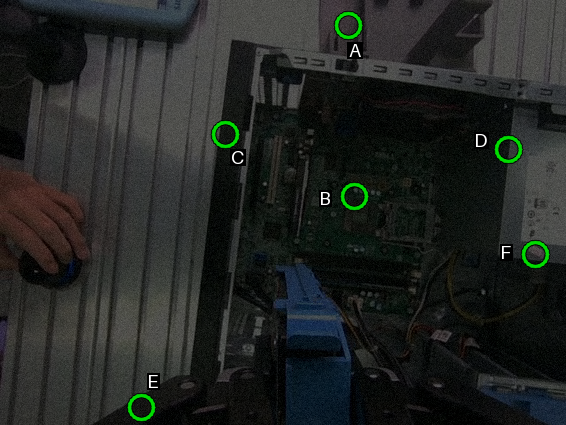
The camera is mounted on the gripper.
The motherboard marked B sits 45 cm from the camera.
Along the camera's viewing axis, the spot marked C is 29 cm out.
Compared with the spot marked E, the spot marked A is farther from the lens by 37 cm.
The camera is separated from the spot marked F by 31 cm.
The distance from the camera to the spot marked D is 31 cm.
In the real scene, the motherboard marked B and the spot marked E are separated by 39 cm, point to point.
